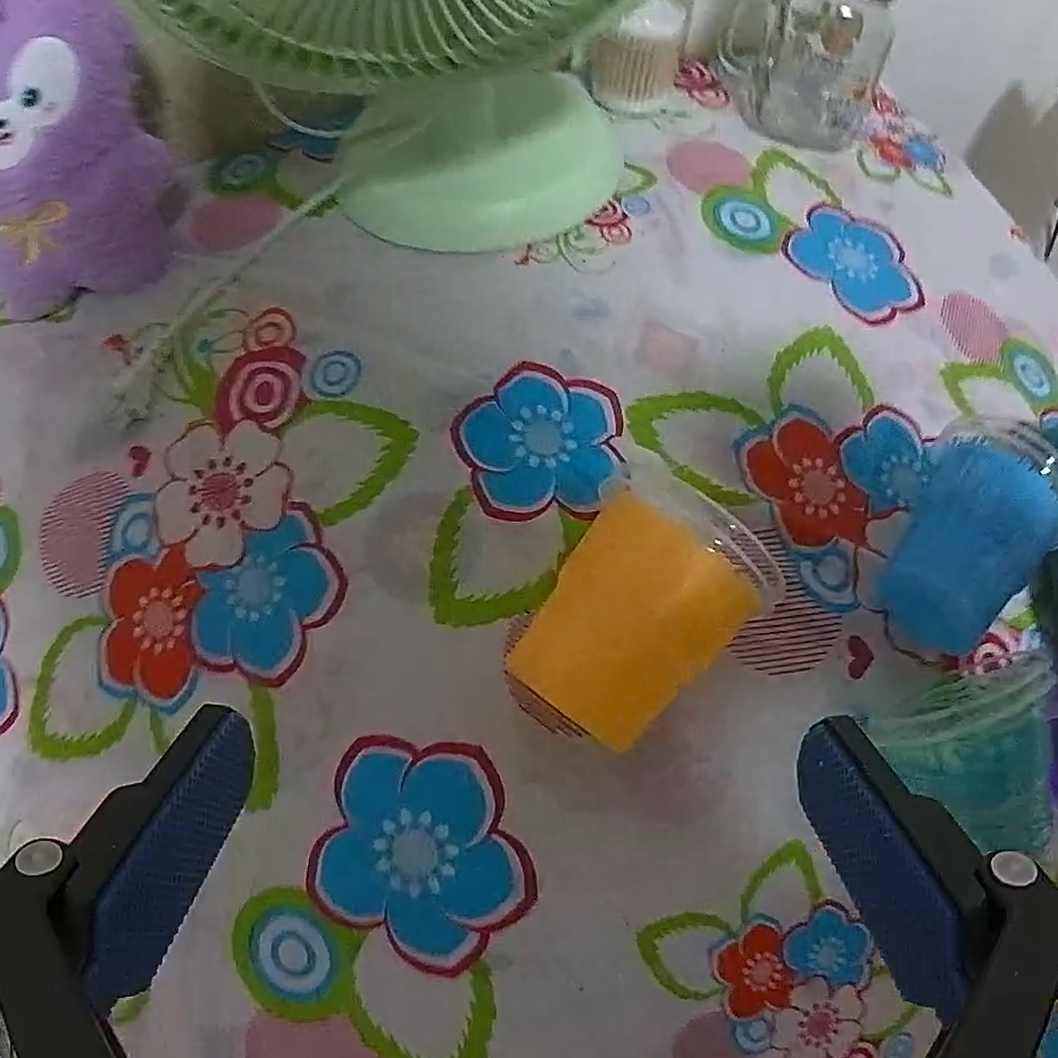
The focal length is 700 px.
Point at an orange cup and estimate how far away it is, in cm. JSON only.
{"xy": [635, 623], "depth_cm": 21.9}
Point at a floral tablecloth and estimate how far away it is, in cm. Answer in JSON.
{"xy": [402, 452], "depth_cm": 30.8}
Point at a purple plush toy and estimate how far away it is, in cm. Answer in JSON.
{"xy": [44, 123], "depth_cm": 25.1}
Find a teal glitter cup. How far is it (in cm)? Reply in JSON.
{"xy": [982, 765], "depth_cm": 19.1}
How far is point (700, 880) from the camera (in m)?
0.235
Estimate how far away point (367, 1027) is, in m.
0.212
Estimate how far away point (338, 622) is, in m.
0.278
